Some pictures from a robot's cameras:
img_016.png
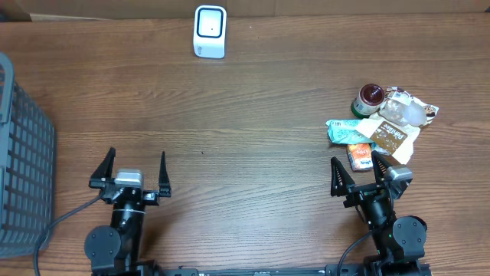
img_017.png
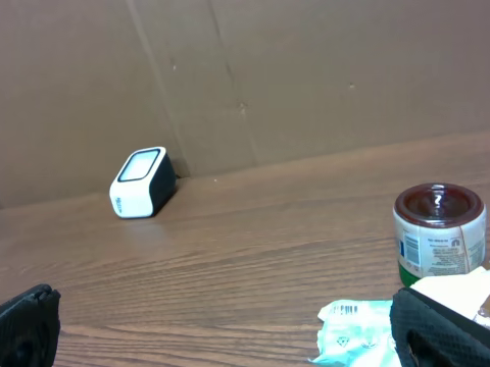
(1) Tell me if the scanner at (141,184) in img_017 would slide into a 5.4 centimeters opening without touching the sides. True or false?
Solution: false
